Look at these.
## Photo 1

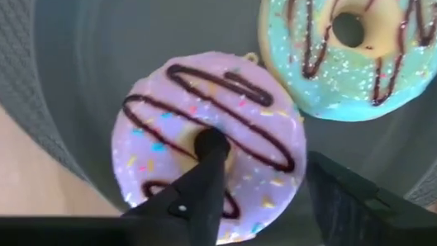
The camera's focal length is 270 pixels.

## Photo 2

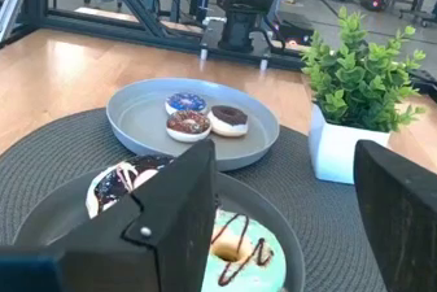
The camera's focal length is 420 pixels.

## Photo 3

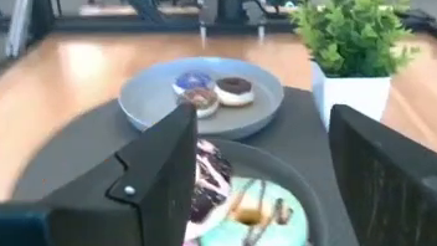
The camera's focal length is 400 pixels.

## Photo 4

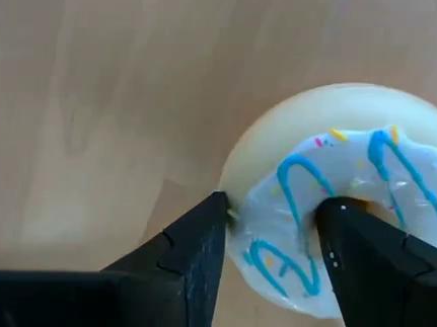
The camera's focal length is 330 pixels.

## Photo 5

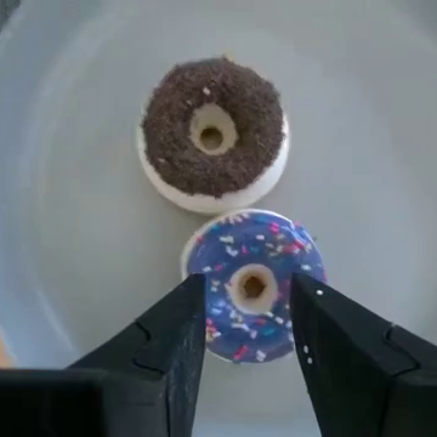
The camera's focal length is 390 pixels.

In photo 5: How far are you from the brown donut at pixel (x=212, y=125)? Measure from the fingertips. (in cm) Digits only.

5

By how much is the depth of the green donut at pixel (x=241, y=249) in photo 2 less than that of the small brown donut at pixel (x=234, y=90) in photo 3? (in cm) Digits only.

19

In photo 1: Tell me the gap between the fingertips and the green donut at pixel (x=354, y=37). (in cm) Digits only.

8

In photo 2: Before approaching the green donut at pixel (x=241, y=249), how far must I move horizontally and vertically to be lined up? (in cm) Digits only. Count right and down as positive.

(-1, 14)

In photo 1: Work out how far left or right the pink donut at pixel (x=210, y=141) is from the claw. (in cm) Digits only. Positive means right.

-2

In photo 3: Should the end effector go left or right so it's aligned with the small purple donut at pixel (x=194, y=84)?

left

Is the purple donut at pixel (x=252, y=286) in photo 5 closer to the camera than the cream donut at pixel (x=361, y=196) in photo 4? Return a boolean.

False

